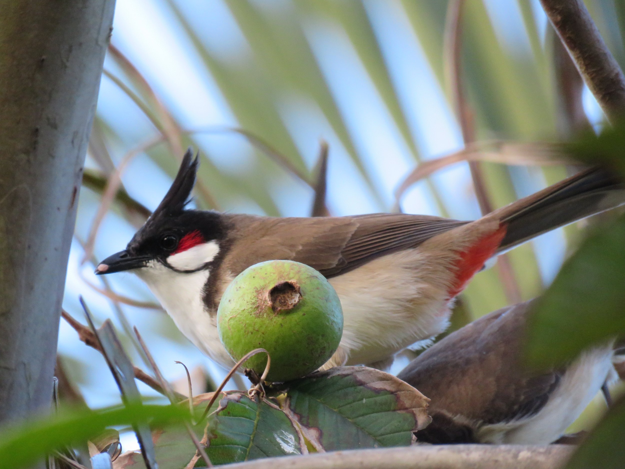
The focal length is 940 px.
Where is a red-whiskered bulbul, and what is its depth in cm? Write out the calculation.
Pixel: (502, 384)
Edge pixels: (397, 376), (615, 378)
Size in the image = √((615 - 397)² + (378 - 376)²) = 218 px
True size ≈ 8.7 cm
Distance = focal length · true size / size in the image = 940 · 8.7 / 218 = 37.5 cm
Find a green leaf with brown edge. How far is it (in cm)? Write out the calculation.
Pixel: (355, 409)
Edge pixels: (284, 403), (429, 418)
Size in the image = √((429 - 284)² + (418 - 403)²) = 146 px
True size ≈ 4.5 cm
Distance = focal length · true size / size in the image = 940 · 4.5 / 146 = 29.0 cm
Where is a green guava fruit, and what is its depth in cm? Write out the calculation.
Pixel: (280, 318)
Edge pixels: (220, 301), (339, 336)
Size in the image = √((339 - 220)² + (336 - 301)²) = 124 px
True size ≈ 3.8 cm
Distance = focal length · true size / size in the image = 940 · 3.8 / 124 = 28.8 cm
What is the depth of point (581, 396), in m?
0.382
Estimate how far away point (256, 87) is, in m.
0.536
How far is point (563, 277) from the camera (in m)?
0.185
